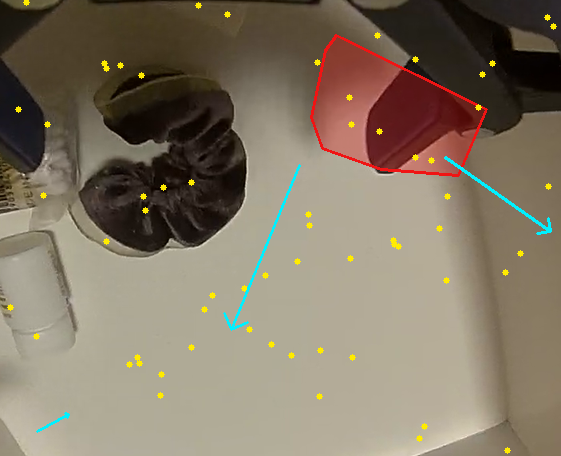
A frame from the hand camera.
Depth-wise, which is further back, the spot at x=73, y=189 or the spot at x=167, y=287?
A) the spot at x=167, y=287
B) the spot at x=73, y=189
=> A
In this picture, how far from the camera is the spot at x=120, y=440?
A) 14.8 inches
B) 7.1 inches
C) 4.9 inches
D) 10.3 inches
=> D
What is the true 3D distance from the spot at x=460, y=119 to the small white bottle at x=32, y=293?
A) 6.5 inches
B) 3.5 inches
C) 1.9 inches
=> A
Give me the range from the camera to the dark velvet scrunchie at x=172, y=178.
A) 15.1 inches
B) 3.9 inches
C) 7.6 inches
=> C
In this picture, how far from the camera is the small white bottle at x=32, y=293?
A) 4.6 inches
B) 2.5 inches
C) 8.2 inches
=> C
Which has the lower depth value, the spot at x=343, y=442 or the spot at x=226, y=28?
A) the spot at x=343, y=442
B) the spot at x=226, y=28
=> B
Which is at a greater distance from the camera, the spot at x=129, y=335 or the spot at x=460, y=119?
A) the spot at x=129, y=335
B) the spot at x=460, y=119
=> A
